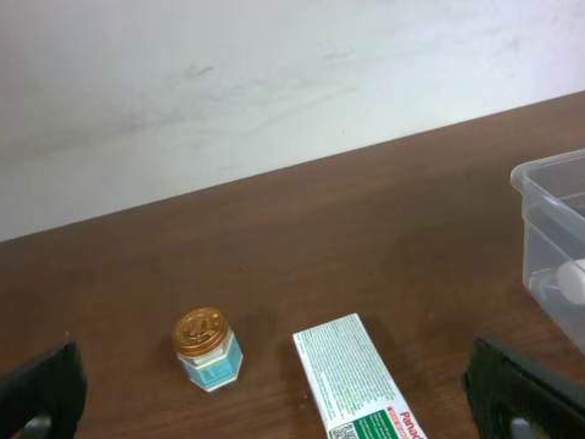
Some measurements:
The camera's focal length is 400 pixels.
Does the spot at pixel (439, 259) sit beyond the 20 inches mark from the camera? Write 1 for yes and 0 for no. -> 0
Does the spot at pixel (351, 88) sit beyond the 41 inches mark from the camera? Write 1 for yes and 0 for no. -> 0
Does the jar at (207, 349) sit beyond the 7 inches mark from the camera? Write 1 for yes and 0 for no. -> 1
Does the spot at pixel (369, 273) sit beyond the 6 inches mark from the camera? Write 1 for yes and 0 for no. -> 1
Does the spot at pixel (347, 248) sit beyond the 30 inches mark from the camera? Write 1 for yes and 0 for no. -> 0
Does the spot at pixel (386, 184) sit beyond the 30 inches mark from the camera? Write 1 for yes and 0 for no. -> 0
